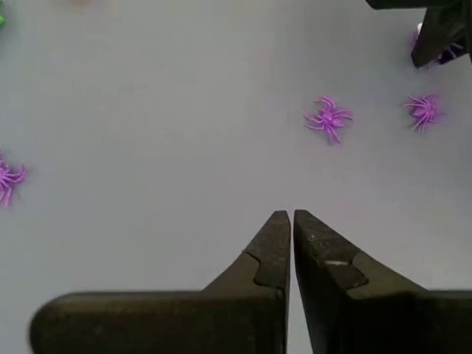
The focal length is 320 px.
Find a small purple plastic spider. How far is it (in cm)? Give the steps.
Location: (422, 106)
Endpoints: (418, 96), (428, 124)
Span in pixels = sqrt((428 - 418)**2 + (124 - 96)**2) = 30 px
Physical span ~ 2.1 cm
Distance = focal length * physical span / span in pixels = 320 * 2.1 / 30 = 22.4 cm
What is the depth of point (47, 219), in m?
0.188
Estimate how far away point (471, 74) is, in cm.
23.5
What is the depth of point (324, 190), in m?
0.216
